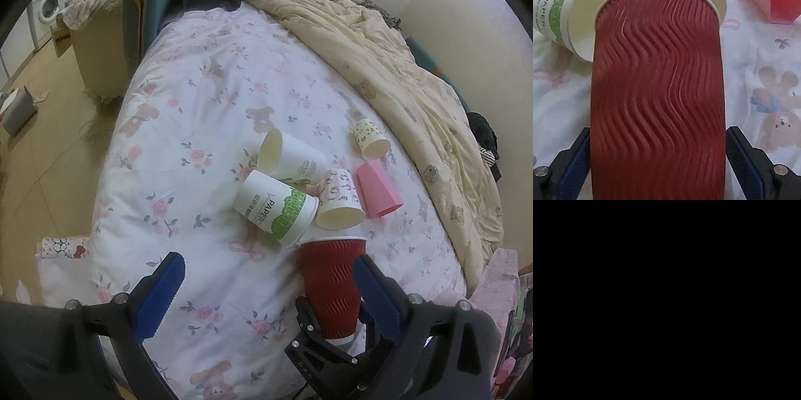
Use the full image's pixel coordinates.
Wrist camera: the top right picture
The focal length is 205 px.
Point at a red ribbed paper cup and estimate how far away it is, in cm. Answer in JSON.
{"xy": [658, 118], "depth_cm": 7.8}
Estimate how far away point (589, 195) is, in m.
0.110
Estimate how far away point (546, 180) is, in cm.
6.5
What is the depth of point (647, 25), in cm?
9.3
